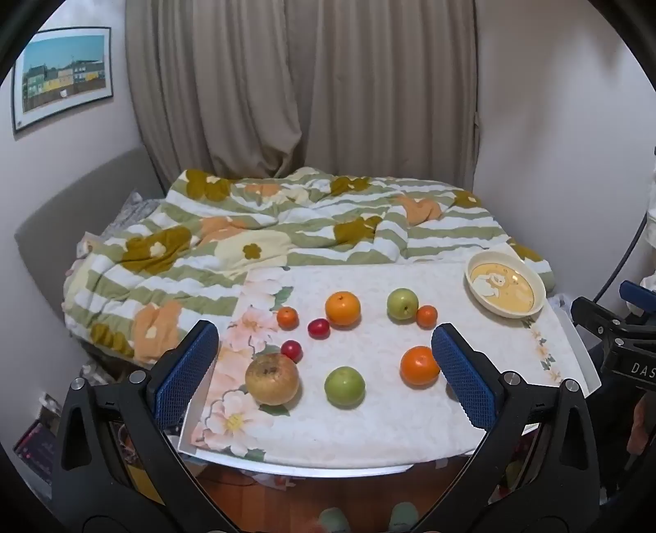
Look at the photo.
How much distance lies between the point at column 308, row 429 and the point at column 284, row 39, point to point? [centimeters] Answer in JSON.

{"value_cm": 153.1}

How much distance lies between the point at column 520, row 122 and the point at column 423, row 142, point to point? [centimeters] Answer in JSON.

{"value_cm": 67.0}

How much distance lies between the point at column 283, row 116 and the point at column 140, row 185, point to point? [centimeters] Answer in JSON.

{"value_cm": 97.7}

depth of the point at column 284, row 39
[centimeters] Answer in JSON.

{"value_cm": 97.4}

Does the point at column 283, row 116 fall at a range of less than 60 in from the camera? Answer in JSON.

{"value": true}

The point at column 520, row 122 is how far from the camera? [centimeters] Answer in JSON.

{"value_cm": 83.1}

